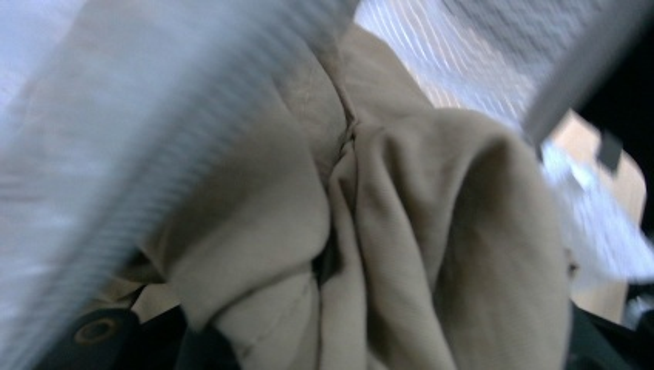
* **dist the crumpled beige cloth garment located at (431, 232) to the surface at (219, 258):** 43 millimeters
